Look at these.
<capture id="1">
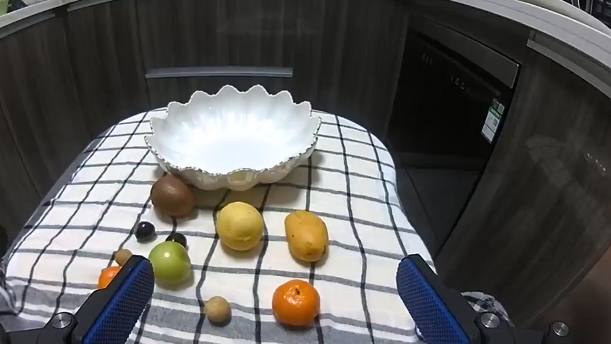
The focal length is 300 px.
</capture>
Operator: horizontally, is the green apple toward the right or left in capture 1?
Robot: Left.
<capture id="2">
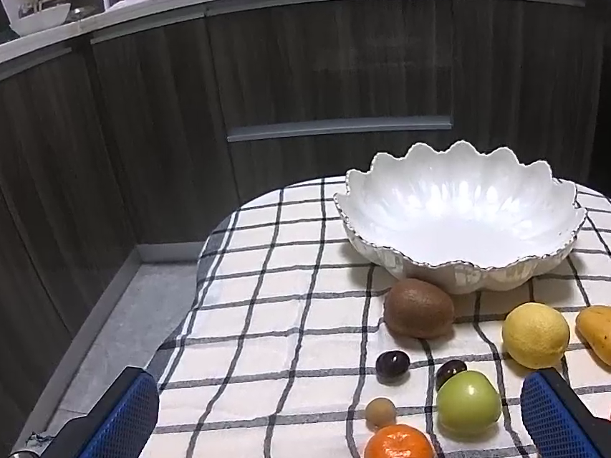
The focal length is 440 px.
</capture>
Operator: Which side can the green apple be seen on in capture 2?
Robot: Right.
